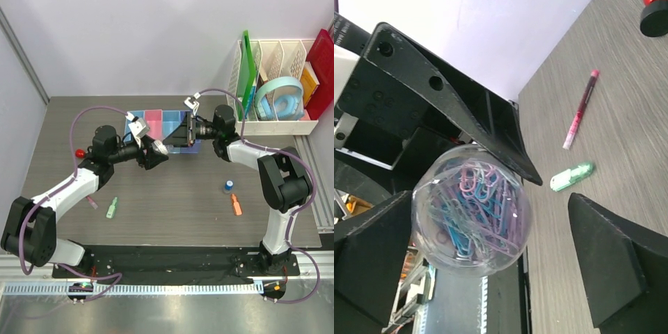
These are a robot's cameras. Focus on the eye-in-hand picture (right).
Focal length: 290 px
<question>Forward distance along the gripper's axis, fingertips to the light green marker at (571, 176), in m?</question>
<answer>0.179 m.</answer>
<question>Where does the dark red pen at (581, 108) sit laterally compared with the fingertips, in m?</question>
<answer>0.142 m right.</answer>
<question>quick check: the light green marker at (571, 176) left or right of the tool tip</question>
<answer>Right.</answer>
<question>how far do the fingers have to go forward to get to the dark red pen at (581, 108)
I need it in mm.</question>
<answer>293 mm.</answer>
